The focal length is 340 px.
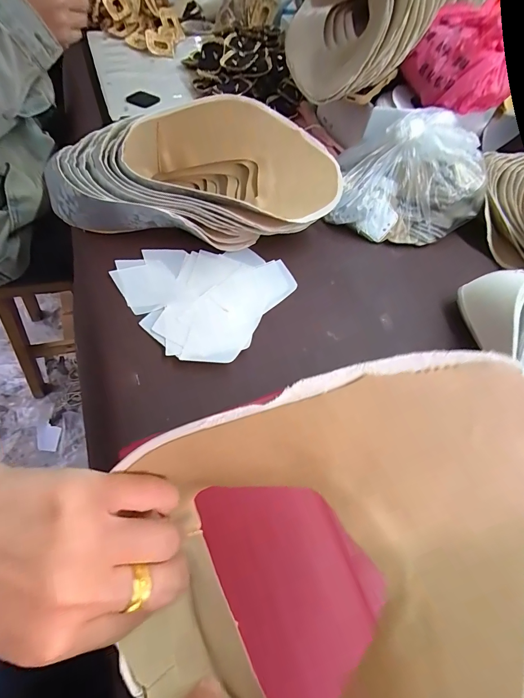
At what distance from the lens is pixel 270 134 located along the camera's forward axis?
0.41 m

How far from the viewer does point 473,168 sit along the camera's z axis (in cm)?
42.5

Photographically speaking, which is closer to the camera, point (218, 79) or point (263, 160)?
point (263, 160)

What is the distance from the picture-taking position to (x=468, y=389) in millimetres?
138

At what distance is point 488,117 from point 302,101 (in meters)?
0.30

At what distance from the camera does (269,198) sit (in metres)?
0.41

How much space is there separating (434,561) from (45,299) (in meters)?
1.43

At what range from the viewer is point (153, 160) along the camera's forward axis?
454mm

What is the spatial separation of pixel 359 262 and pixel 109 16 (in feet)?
2.51

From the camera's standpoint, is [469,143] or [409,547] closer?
[409,547]

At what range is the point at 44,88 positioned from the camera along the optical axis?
0.55 meters

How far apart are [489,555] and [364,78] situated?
51.1 centimetres

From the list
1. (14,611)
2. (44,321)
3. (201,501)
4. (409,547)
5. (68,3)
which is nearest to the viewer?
(14,611)

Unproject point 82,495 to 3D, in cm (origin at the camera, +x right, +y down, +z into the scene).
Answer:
(-7.7, 6.3, 14.6)

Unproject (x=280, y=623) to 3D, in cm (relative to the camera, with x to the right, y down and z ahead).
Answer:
(1.1, 16.7, 20.6)

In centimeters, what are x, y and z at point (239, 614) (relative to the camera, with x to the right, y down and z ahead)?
(-1.4, 16.3, 20.8)

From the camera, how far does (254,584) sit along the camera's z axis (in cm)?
21.7

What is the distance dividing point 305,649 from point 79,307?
1.706 feet

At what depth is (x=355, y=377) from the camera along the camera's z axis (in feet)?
0.42

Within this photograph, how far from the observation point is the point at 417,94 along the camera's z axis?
537 millimetres

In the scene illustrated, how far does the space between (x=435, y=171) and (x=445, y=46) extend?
213mm

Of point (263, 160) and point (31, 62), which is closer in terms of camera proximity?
point (263, 160)

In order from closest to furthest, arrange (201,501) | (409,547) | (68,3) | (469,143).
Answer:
(409,547)
(201,501)
(469,143)
(68,3)
